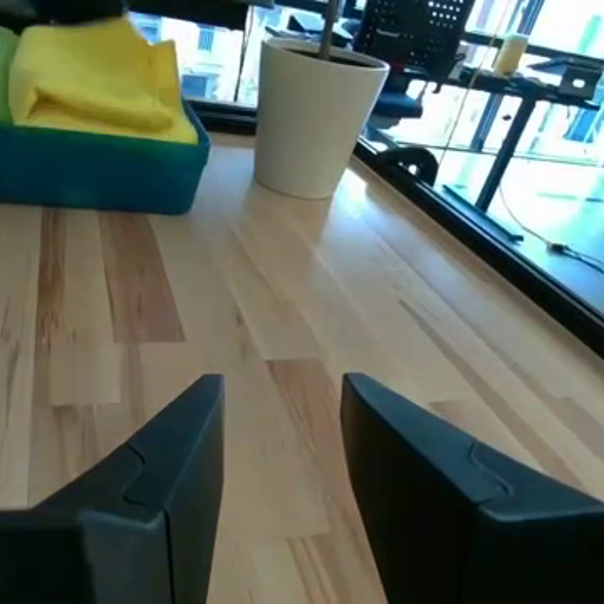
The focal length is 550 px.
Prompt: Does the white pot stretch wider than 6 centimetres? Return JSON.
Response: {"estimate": true}

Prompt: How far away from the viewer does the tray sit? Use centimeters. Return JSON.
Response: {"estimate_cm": 43.2}

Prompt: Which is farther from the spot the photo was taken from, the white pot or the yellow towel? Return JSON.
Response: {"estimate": "white pot"}

